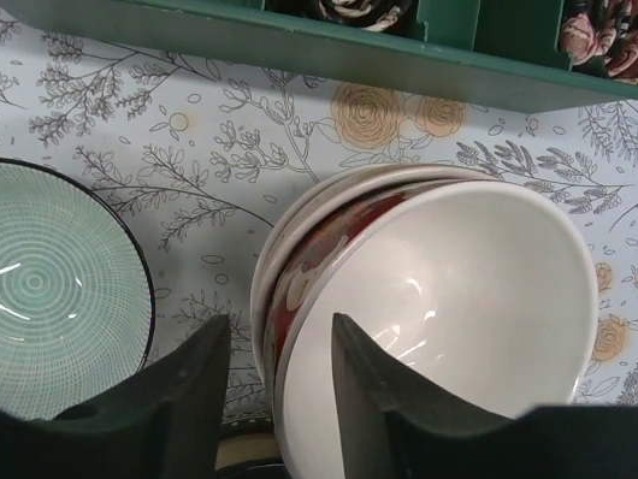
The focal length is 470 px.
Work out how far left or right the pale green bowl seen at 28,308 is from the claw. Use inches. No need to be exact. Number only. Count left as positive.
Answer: 5
